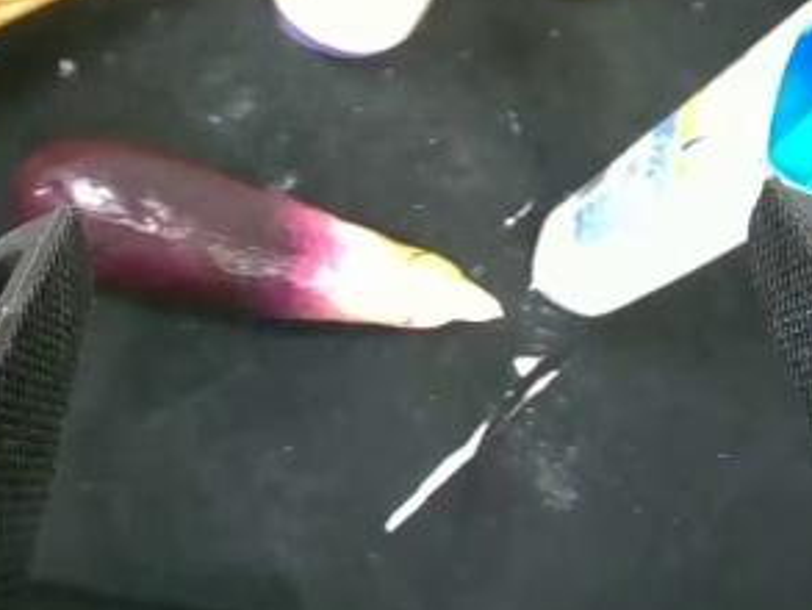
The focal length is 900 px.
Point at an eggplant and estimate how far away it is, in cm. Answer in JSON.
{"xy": [200, 239], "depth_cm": 28.1}
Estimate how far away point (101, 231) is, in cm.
27.7
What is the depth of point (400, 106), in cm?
36.2
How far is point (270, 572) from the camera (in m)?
0.285
